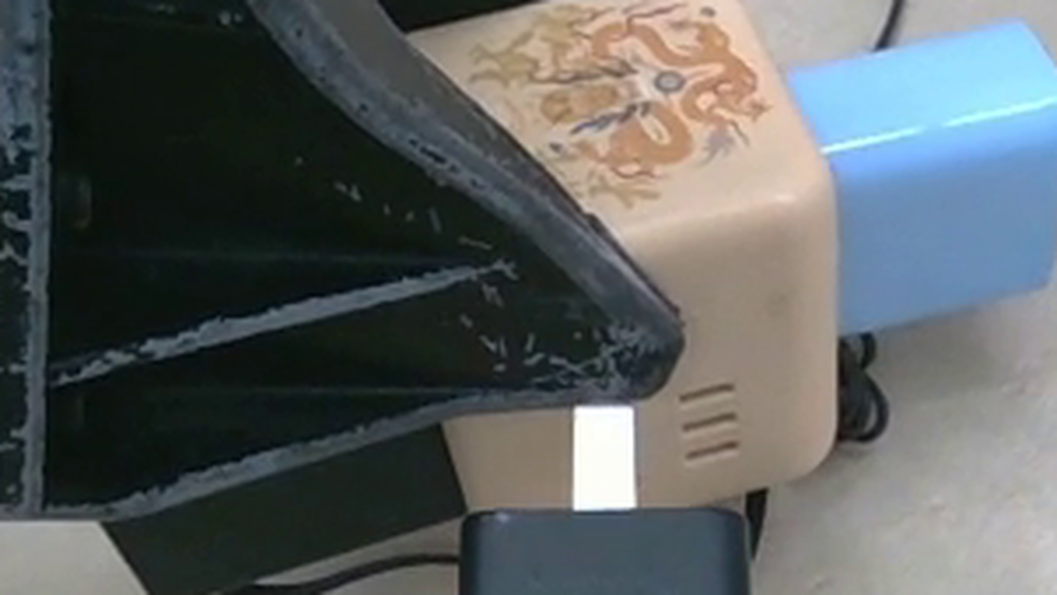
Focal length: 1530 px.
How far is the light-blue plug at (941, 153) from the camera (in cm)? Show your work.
True size: about 4.1 cm
Endpoints: (917, 42), (976, 305)
Apparent size = sqrt((976 - 917)^2 + (305 - 42)^2) = 270 px
Depth = focal length * true size / apparent size = 1530 * 4.1 / 270 = 23.2 cm
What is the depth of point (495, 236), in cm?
16.2
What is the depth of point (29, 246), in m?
0.126
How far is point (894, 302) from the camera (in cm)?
23.5
